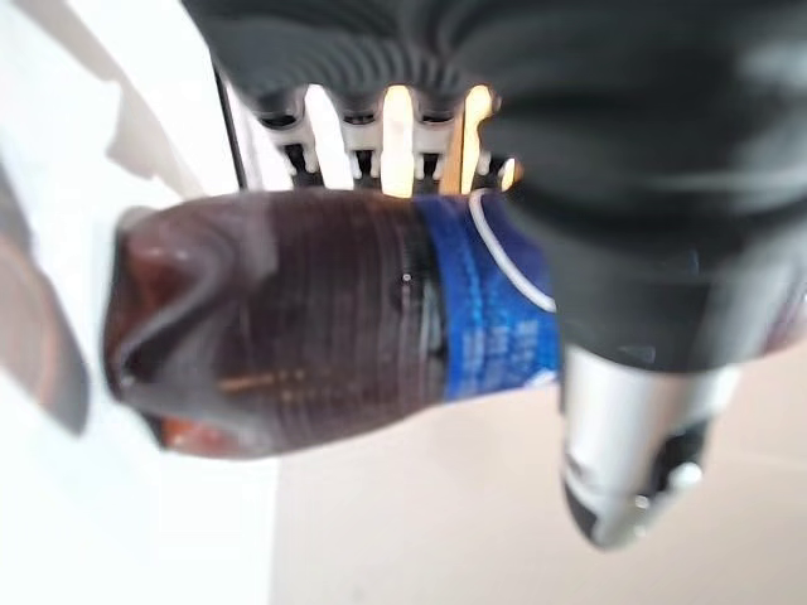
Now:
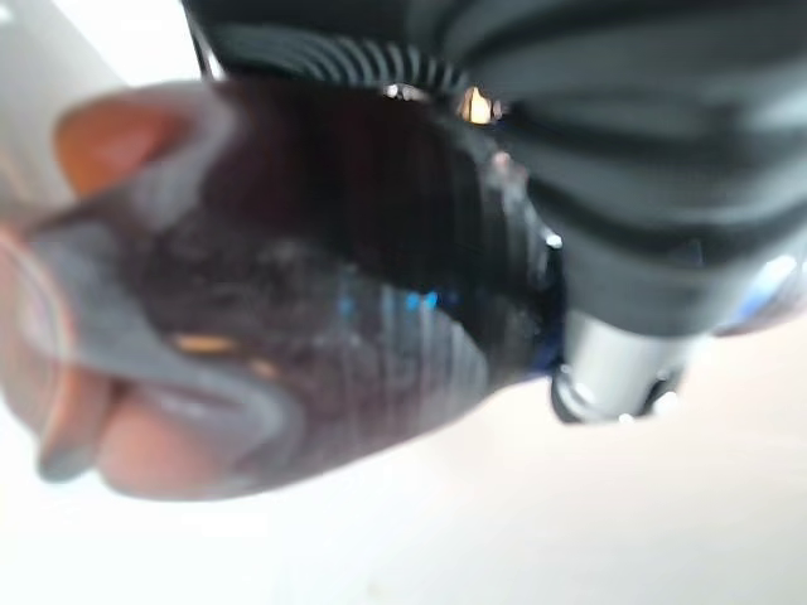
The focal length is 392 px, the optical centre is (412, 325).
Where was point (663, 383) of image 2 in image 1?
on the gripper
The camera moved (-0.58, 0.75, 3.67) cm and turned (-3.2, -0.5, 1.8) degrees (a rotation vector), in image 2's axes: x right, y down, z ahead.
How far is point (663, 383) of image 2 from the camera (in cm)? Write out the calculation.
In image 1: it moves with the camera, so can't triangulate
Depth ≈ 8.3 cm
